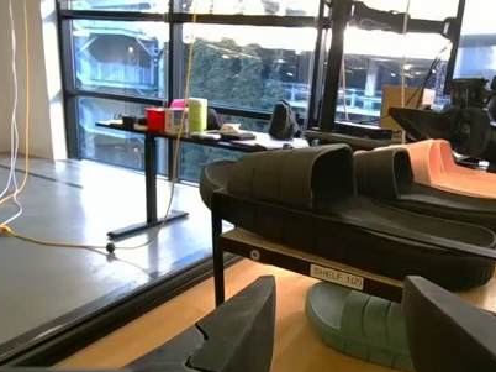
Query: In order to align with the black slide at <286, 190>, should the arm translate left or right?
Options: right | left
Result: left
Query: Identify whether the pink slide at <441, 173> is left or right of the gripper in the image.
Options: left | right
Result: right
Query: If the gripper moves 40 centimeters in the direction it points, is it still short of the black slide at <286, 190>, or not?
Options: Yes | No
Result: No
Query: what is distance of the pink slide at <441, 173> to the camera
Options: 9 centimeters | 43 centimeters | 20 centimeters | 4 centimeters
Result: 43 centimeters
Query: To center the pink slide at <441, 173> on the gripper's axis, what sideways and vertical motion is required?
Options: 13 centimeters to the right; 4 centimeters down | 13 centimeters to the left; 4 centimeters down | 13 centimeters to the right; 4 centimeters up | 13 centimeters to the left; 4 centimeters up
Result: 13 centimeters to the right; 4 centimeters down
